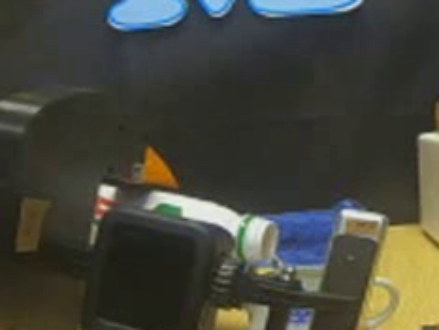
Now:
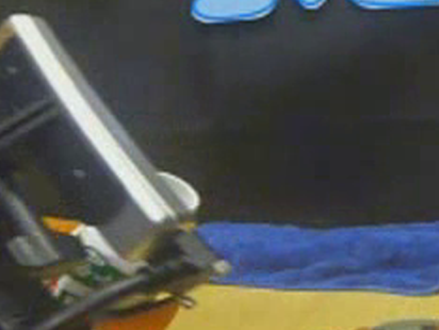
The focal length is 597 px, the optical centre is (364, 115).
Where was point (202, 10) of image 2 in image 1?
[117, 18]
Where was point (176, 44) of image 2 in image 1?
[93, 49]
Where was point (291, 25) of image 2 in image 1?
[197, 32]
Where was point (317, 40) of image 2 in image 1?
[221, 45]
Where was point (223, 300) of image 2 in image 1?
hidden
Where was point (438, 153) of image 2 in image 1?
[330, 147]
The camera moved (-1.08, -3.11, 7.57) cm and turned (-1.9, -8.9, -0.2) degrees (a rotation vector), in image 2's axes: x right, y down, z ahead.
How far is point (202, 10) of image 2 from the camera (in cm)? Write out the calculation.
Match in image 1: (117, 18)
Lens distortion: too large to triangulate
Estimated depth: about 76.3 cm
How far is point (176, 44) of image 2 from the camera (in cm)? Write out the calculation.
Match in image 1: (93, 49)
Lens distortion: too large to triangulate
Estimated depth: about 77.8 cm
